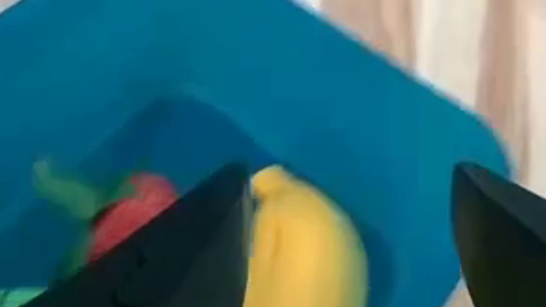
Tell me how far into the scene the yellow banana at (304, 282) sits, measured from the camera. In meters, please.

0.157 m

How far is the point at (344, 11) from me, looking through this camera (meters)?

0.243 m

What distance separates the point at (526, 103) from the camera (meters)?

0.223 m

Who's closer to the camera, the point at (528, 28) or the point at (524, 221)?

the point at (524, 221)

